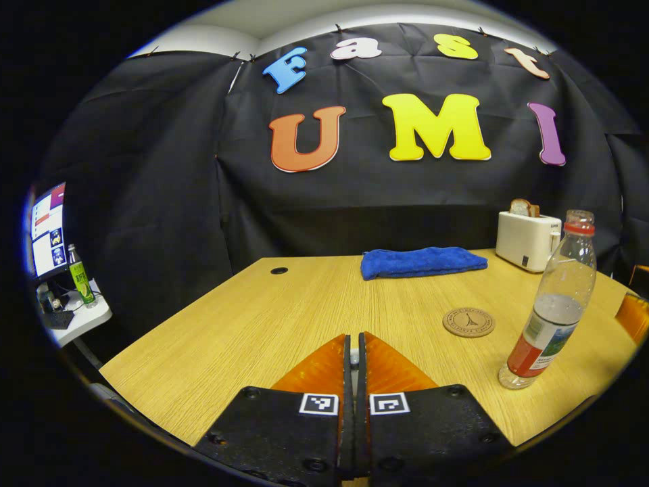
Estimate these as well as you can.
[INFO] further back: the coaster near 468,321 or the point at 449,383: The coaster near 468,321.
[INFO] camera depth of the table near 263,318: 345 millimeters.
[INFO] distance camera to the point at 215,136: 765 millimeters.
[INFO] depth of the point at 311,120: 682 millimeters.
[INFO] the point at 249,246 distance to camera: 855 millimeters.
[INFO] the point at 298,253 depth value: 778 millimeters.
